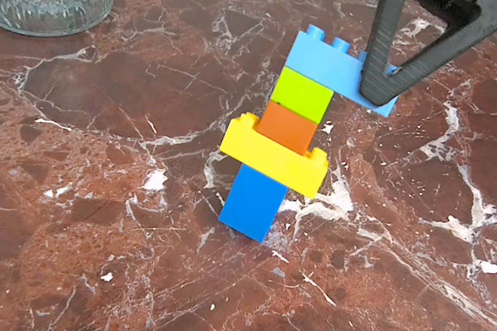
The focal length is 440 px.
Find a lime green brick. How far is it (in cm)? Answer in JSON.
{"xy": [301, 91], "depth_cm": 24.8}
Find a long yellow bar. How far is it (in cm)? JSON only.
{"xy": [271, 153], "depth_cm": 26.4}
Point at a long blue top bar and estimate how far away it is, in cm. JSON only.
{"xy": [325, 57], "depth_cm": 24.3}
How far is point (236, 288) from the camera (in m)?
0.27
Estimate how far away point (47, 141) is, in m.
0.32
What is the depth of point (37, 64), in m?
0.36
